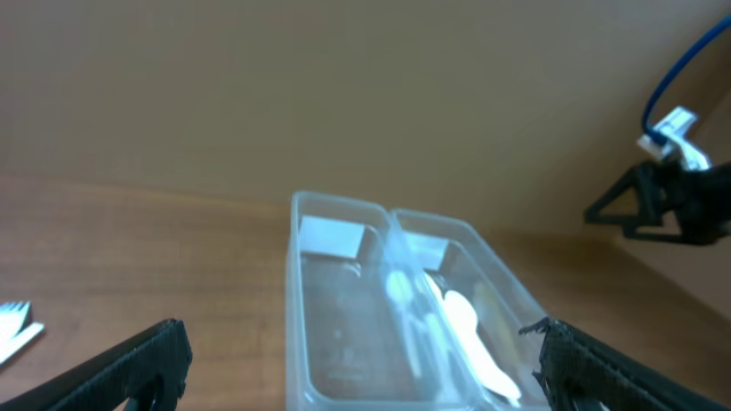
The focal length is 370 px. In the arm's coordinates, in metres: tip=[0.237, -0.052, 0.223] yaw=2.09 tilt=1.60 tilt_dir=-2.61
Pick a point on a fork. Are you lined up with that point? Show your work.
Fork: pixel (21, 320)
Going straight down, the gripper lands: below the image
Error right in the image: about -0.249 m
Error up in the image: about 0.178 m
Image right, in the arm's axes = (cos(yaw), sin(yaw)) = (cos(2.09), sin(2.09)) = (-0.496, 0.868)
Image up, in the arm's axes = (-sin(yaw), cos(yaw)) = (-0.868, -0.496)
Move = error right * image right + error up * image up = -0.249 * (-0.496, 0.868) + 0.178 * (-0.868, -0.496) = (-0.031, -0.304) m
New position = tip + move = (0.237, -0.052) + (-0.031, -0.304) = (0.206, -0.356) m
Distance to move = sqrt((-0.031)^2 + (-0.304)^2) = 0.306 m
Lined up (within 0.02 m)? 0.306 >= 0.02, so no
